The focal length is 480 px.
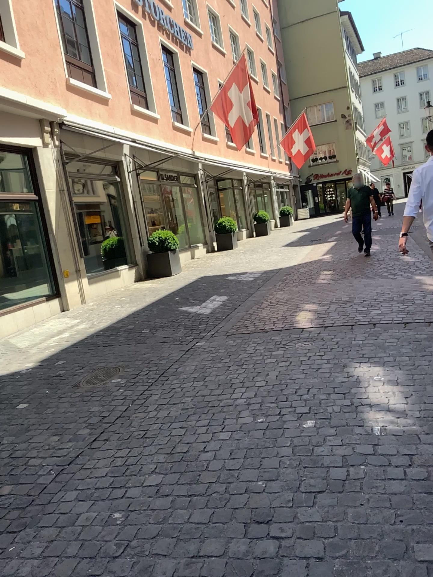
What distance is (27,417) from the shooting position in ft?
12.1

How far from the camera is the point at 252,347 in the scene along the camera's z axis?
463 centimetres

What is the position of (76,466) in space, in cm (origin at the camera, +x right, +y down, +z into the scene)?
(-82, 104, 280)

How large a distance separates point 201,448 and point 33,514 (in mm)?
912

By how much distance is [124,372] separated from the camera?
4.47m

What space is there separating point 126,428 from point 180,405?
426 millimetres

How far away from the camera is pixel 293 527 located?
1.94 metres

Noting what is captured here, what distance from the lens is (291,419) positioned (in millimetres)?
2922

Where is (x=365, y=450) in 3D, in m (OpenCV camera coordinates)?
(0.75, 0.83, 2.44)

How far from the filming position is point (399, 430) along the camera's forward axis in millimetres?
2611

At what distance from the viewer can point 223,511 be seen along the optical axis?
212cm

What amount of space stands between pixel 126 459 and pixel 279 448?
89 cm

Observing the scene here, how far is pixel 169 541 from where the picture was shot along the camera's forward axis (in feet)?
6.54

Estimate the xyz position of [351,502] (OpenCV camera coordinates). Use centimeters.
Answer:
(57, 92, 205)

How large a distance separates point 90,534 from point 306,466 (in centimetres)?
105

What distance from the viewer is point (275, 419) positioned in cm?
296
